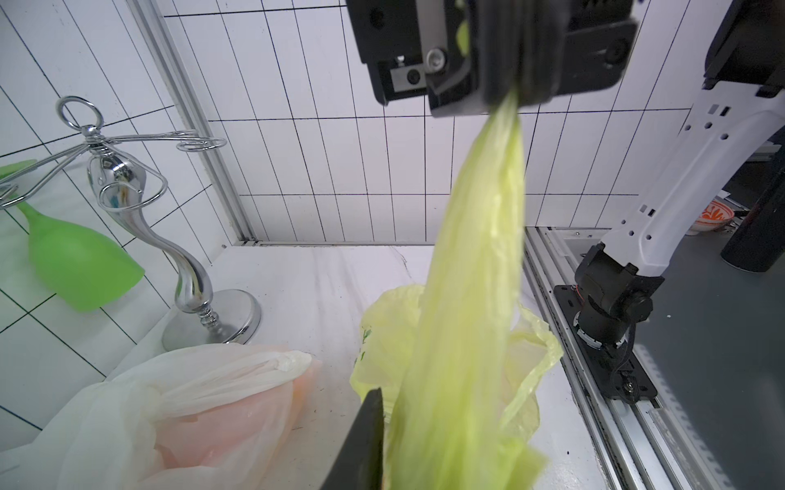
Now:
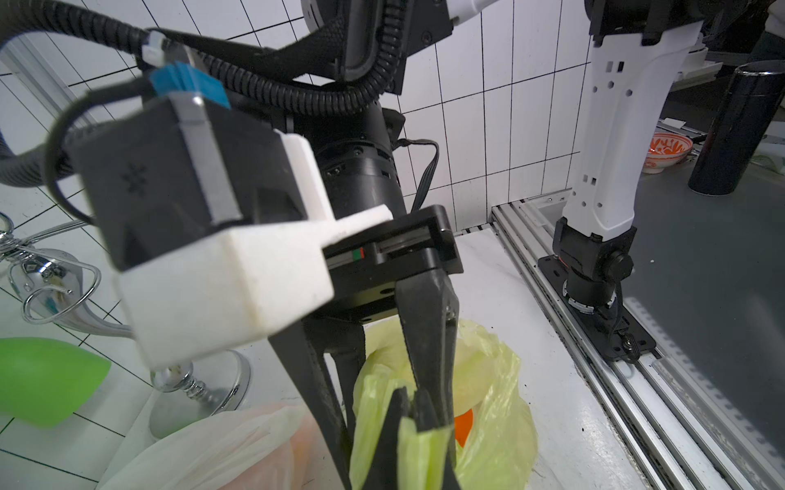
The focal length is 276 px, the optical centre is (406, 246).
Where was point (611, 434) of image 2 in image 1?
[595, 464]
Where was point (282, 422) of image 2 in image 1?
[290, 363]
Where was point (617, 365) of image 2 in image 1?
[613, 403]
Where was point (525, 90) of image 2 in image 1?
[578, 121]
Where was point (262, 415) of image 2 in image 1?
[272, 352]
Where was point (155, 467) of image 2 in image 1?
[170, 370]
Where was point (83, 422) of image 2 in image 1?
[106, 318]
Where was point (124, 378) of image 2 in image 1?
[148, 291]
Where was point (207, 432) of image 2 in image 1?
[219, 354]
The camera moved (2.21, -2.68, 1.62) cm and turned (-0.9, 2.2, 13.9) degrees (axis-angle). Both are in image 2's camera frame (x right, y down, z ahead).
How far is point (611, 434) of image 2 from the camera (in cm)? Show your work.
In image 1: (595, 464)
Lens distortion: small, but non-square pixels can throw off triangulation
Depth ≈ 31.2 cm
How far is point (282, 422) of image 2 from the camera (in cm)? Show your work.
In image 1: (290, 363)
Lens distortion: small, but non-square pixels can throw off triangulation
Depth ≈ 30.0 cm
